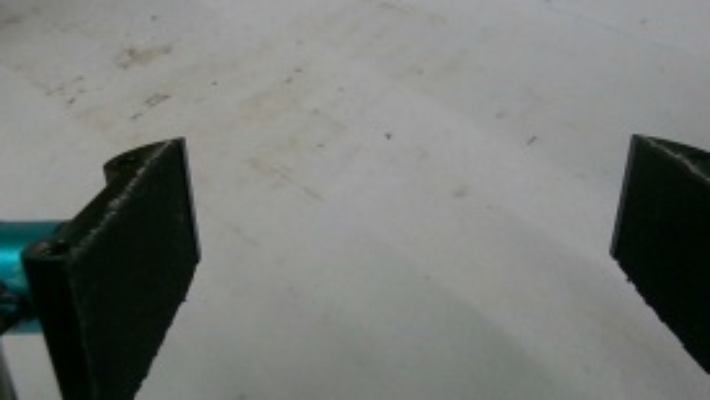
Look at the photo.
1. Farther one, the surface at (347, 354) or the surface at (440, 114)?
surface at (440, 114)
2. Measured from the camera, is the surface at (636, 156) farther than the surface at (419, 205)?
No.
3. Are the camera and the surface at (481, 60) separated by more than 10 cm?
Yes.
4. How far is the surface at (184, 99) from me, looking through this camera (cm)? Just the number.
19.7
